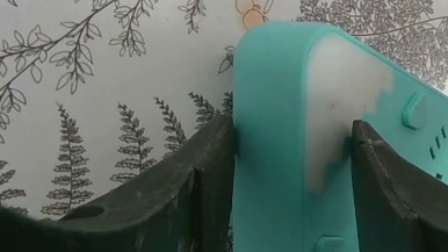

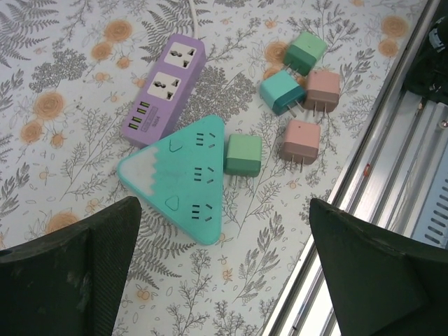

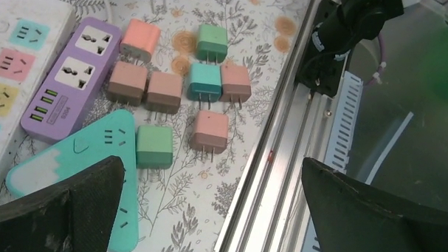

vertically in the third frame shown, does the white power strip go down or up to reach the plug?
down
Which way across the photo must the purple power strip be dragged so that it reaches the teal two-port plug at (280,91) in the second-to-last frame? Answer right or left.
right
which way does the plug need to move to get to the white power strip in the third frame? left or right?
left
